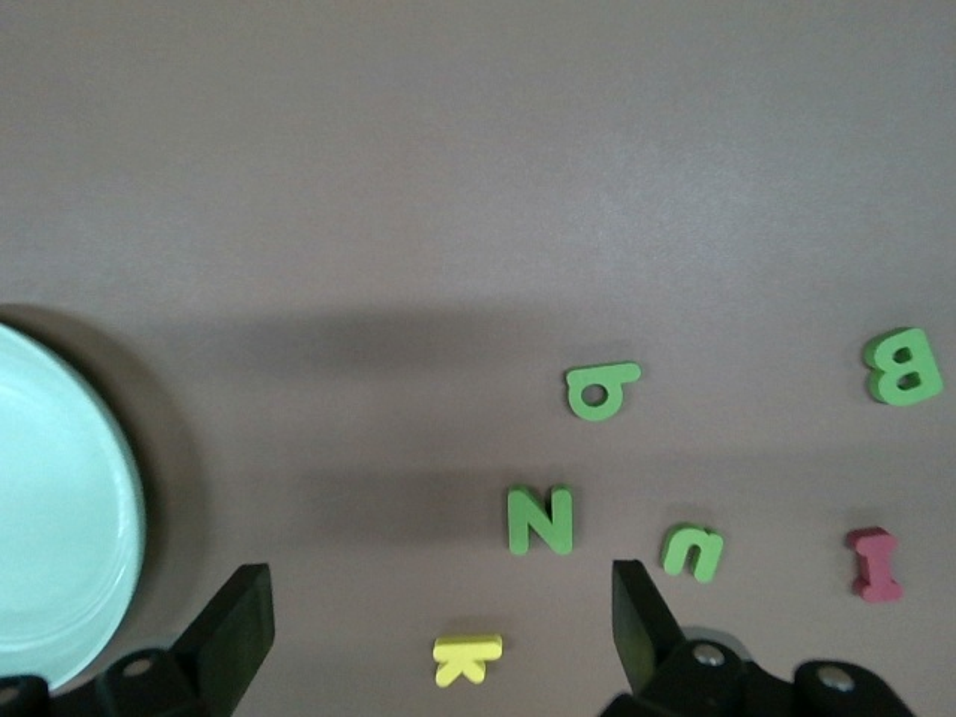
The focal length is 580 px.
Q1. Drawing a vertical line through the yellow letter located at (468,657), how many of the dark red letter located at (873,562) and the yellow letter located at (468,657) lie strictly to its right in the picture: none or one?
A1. one

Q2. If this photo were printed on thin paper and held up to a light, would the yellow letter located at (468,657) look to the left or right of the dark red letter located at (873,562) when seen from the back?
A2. right

